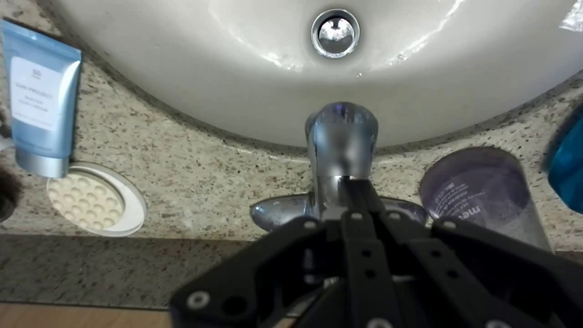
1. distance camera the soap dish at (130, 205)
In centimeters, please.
approx. 32.8 centimeters
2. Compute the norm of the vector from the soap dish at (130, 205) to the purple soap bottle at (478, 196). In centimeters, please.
approx. 30.6 centimeters
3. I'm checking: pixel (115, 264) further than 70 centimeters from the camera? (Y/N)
N
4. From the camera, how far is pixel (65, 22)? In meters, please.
approx. 0.238 meters
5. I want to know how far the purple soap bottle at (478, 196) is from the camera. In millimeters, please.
approx. 237 millimeters
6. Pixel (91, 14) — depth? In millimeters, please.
approx. 245 millimeters
